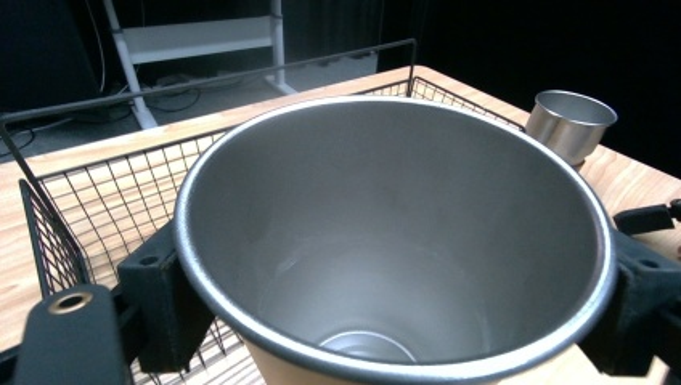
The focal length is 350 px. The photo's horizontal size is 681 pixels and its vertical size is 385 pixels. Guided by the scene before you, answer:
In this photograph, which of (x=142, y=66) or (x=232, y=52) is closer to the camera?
(x=142, y=66)

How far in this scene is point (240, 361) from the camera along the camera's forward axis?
22.1 cm

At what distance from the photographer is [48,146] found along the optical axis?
4.711 ft

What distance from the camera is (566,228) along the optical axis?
0.075 metres

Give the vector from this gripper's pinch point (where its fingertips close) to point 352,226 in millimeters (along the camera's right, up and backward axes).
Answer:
(-5, -5, -12)

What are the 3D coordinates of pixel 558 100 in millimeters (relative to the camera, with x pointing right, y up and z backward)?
(245, 105, -391)

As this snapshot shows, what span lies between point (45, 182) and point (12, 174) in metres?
0.039

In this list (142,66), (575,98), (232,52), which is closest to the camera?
(575,98)

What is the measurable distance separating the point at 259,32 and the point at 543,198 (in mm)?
1947

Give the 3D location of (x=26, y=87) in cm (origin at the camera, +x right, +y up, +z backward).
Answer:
(-119.1, 40.1, -131.3)

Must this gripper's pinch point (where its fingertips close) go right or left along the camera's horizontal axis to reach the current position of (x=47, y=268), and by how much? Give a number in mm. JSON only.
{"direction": "left", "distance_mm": 162}

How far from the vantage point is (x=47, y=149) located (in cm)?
141.6

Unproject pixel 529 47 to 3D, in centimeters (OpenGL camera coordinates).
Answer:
(58.3, 45.1, -107.1)

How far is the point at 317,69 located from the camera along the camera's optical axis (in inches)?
88.44

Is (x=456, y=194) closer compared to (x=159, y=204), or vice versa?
(x=456, y=194)

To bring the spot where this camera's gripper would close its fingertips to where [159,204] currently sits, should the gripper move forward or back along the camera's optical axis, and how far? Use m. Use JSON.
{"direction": "forward", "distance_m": 0.185}

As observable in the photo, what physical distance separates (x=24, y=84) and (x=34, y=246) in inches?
62.47

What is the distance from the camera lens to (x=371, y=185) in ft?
0.384

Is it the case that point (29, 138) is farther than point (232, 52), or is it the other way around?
point (232, 52)

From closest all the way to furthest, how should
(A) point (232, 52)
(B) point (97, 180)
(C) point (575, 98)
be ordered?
1. (B) point (97, 180)
2. (C) point (575, 98)
3. (A) point (232, 52)

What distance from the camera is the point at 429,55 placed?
1.461 meters

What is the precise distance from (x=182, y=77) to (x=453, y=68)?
4.845 feet

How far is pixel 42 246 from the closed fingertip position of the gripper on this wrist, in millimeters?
191

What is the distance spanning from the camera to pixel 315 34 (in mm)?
2266

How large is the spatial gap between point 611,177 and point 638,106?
2.090 feet

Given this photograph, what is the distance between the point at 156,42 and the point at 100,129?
0.465 meters

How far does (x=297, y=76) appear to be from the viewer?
2154 mm
